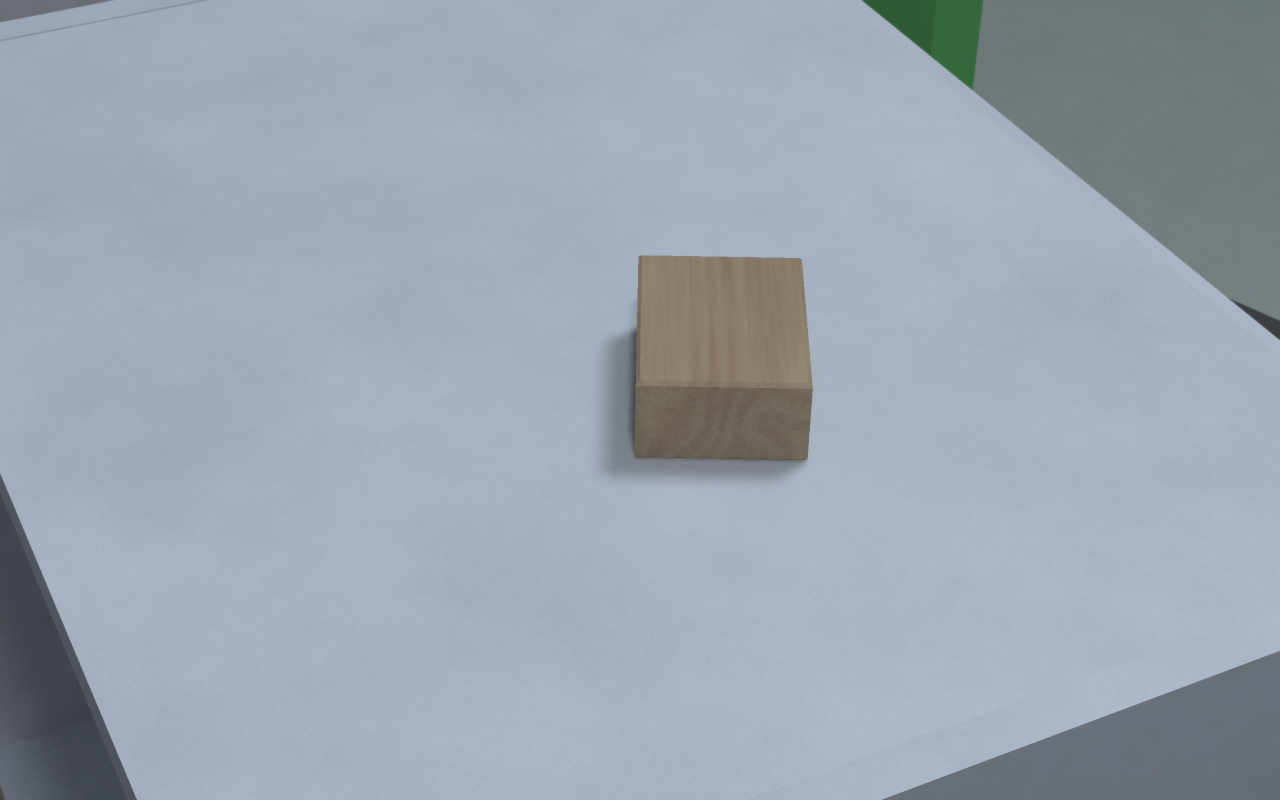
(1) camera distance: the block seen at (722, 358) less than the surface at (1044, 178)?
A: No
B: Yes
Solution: B: Yes
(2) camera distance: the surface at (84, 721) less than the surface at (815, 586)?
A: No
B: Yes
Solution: A: No
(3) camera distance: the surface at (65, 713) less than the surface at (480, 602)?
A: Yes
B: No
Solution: B: No
